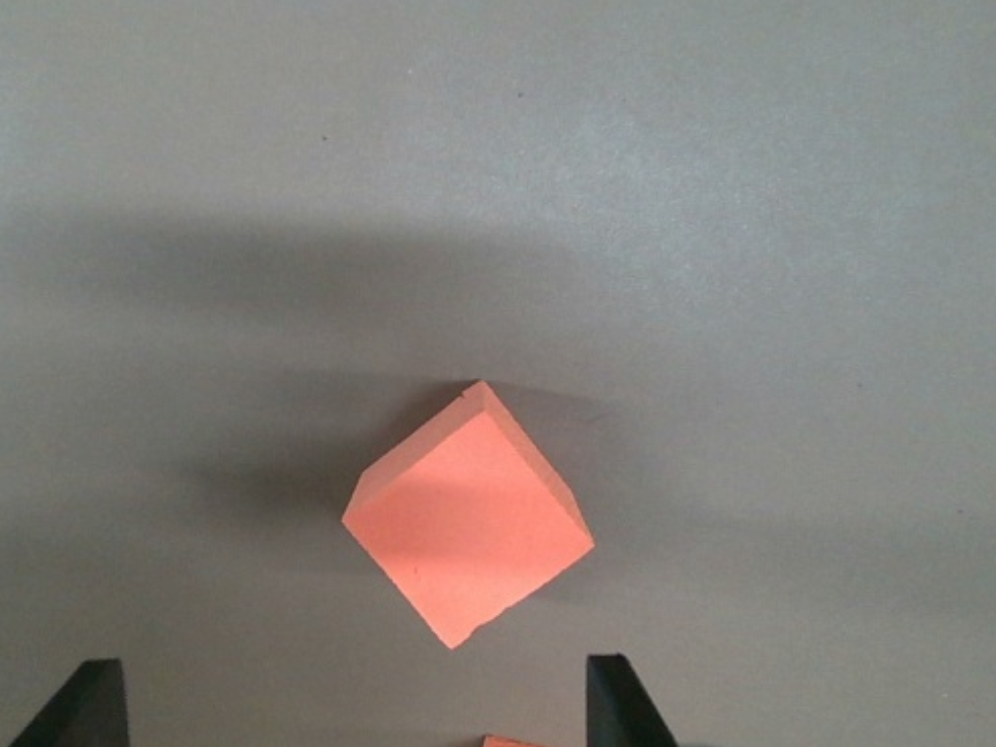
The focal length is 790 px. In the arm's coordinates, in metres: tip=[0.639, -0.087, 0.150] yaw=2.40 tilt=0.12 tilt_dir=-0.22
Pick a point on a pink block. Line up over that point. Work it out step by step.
Pink block: at (466, 517)
Going straight down, the gripper lands at: (403, 514)
Offset right in the image ≈ 0.021 m
Offset up in the image ≈ 0.000 m
Image right, in the arm's axes = (cos(yaw), sin(yaw)) = (cos(2.40), sin(2.40)) = (-0.737, 0.675)
Image up, in the arm's axes = (-sin(yaw), cos(yaw)) = (-0.675, -0.737)
Move = offset right * image right + offset up * image up = 0.021 * (-0.737, 0.675) + 0.000 * (-0.675, -0.737) = (-0.015, 0.014) m
Goal = tip + move = (0.639, -0.087) + (-0.015, 0.014) = (0.624, -0.073) m
Distance to move = sqrt((-0.015)^2 + 0.014^2) = 0.021 m
Lined up before moving (within 0.02 m)? 0.021 >= 0.02, so no
